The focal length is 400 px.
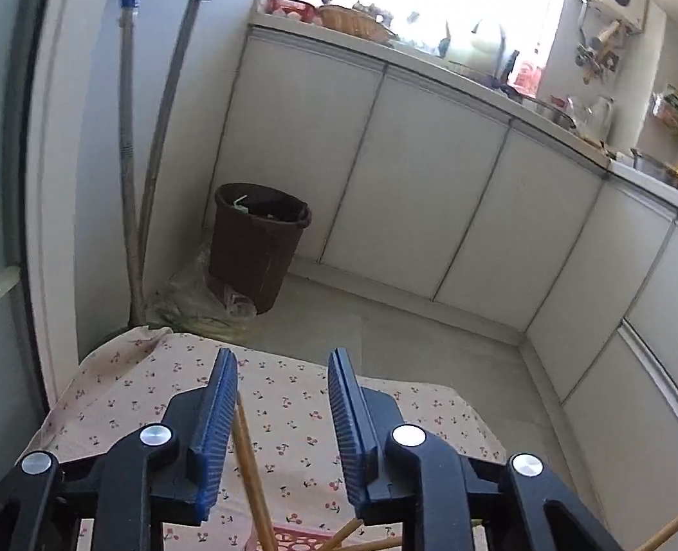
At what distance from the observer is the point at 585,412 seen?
90.4 cm

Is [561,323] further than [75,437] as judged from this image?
Yes

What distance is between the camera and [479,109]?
101.9cm

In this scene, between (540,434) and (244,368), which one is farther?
(540,434)

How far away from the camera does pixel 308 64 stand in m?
0.985

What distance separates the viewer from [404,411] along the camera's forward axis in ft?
1.801

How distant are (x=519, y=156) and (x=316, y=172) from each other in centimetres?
62.0

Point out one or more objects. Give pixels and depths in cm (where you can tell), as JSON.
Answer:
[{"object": "cherry-print cloth", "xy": [285, 423], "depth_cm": 46.2}, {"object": "wooden chopstick", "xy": [256, 480]}, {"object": "brown bin", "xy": [258, 243], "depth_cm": 93.4}]

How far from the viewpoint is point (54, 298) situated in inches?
12.35

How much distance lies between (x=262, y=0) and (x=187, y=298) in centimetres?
85.2

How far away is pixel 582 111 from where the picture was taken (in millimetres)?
1325

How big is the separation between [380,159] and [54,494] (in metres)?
1.125

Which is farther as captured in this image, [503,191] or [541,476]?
[503,191]

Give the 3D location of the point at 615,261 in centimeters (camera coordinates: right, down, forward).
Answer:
(81.9, -3.2, 95.5)

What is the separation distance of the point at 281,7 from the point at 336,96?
33.8 cm

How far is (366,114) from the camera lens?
3.424 feet

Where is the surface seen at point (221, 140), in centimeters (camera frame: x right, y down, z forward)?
(-34.1, -40.2, 109.1)

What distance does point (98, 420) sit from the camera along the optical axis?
362 millimetres
